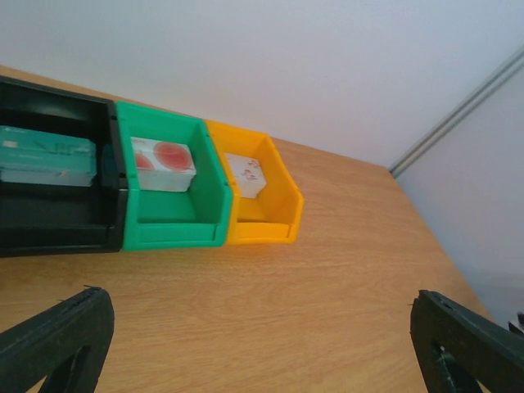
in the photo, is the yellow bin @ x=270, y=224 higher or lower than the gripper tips higher
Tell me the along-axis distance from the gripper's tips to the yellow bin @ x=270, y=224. 30.2 centimeters
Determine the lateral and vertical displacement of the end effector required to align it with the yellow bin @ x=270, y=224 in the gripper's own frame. right by 1.0 centimeters; down by 15.5 centimeters
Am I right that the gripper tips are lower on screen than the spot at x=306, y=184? yes
